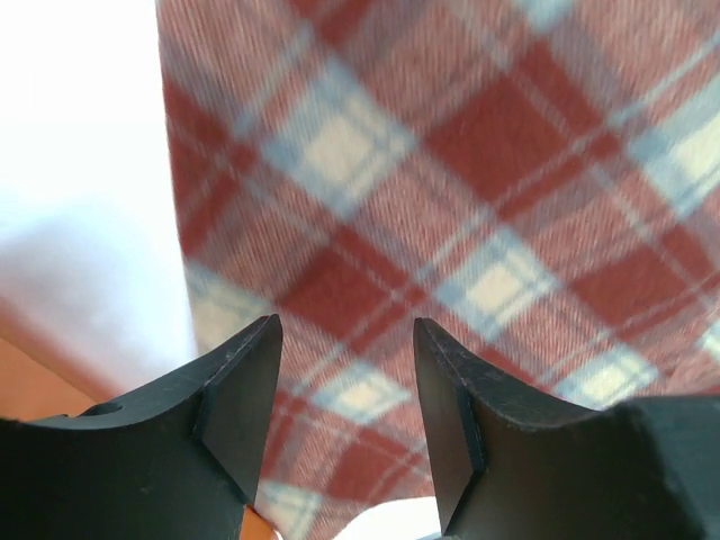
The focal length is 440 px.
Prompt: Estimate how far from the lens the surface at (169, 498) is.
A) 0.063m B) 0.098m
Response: A

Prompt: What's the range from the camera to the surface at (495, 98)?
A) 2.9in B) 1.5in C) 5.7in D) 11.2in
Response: C

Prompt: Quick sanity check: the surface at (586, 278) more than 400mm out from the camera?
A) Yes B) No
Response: B

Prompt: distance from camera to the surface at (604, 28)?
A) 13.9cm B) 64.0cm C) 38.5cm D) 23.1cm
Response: A

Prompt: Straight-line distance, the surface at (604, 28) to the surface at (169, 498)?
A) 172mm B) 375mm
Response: A

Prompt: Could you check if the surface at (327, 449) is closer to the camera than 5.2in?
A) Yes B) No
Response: B

